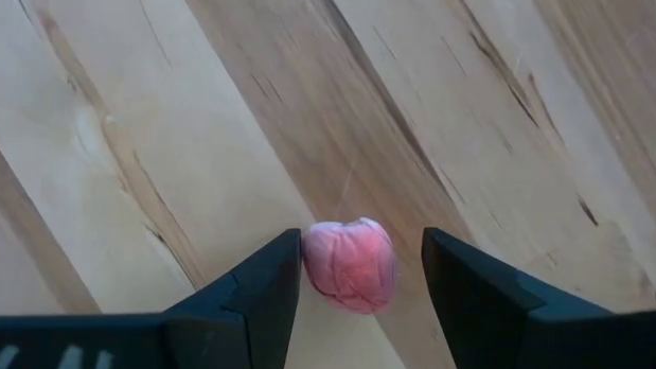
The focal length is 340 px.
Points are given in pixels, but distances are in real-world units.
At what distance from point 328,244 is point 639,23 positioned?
124 mm

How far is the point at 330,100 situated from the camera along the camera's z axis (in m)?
0.12

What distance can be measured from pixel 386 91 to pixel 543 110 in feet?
0.17

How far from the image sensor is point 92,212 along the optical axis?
0.13m

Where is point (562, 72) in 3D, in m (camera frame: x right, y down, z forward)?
(0.078, -0.037, 0.113)

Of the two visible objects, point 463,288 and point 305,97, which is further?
point 305,97

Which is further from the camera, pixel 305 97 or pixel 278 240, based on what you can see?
pixel 305 97

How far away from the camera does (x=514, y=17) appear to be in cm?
11.2

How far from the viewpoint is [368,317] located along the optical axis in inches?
4.80

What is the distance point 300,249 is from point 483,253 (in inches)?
1.97

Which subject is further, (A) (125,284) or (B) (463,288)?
(A) (125,284)

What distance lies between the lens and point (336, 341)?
12.3 centimetres

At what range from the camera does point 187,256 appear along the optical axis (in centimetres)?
12.5

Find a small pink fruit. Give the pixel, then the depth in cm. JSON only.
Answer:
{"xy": [352, 264], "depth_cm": 10.8}

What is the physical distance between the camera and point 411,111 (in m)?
0.12

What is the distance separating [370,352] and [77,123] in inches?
5.25

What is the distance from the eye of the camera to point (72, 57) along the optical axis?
0.12 m

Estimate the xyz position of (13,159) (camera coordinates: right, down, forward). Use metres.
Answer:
(-0.115, -0.009, 0.127)
